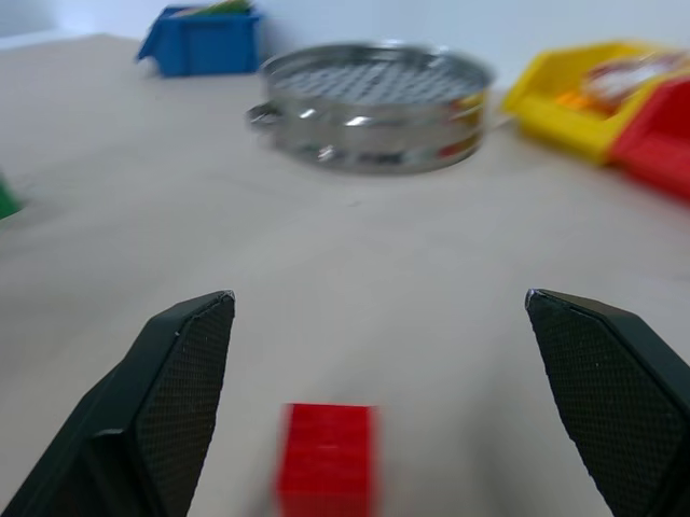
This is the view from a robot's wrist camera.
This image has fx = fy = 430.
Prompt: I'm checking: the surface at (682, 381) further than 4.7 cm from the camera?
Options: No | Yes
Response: Yes

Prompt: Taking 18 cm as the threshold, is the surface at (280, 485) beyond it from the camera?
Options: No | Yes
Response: No

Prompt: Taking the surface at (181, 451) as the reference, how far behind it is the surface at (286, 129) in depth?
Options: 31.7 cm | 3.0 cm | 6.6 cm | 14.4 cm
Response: 31.7 cm

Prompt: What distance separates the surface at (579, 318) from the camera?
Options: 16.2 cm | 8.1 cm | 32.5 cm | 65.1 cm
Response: 8.1 cm

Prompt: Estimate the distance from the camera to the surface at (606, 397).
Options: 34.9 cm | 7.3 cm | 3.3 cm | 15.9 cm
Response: 7.3 cm

